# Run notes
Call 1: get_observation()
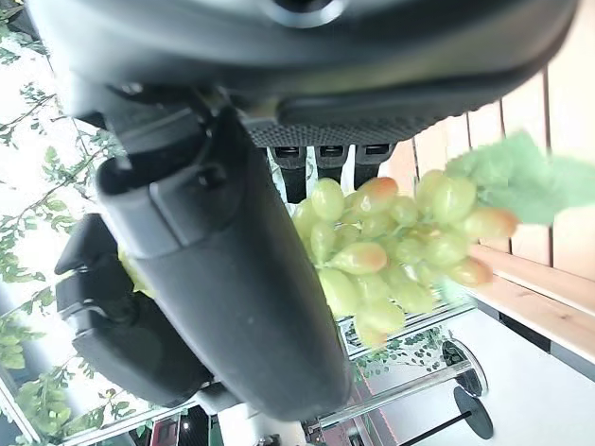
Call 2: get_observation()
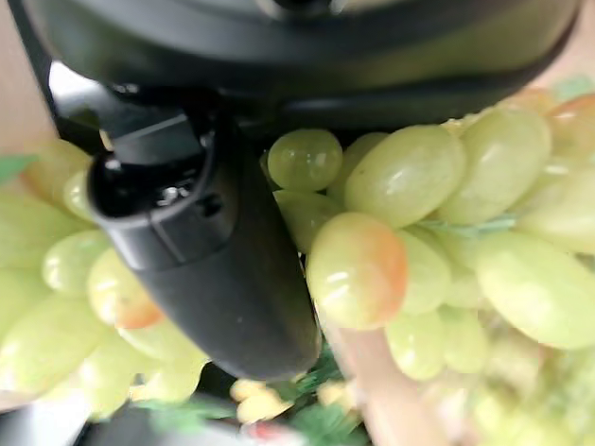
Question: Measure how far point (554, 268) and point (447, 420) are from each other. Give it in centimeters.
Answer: I'd say 15.8 centimetres.

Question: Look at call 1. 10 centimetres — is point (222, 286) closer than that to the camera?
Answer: yes

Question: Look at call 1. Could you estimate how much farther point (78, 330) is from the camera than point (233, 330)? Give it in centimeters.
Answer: By about 7.8 centimetres.

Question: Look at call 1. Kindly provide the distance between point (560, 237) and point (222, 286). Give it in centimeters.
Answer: Somewhere around 49.5 centimetres.

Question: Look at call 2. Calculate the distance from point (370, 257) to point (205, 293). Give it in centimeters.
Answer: Roughly 3.7 centimetres.

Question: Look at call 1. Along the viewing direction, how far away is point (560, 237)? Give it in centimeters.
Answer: Roughly 38.8 centimetres from the viewpoint.

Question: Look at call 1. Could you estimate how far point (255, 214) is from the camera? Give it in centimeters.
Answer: Estimated at 6.3 centimetres.

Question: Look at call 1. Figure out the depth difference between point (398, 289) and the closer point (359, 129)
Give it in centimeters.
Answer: It's 7.7 centimetres deeper.

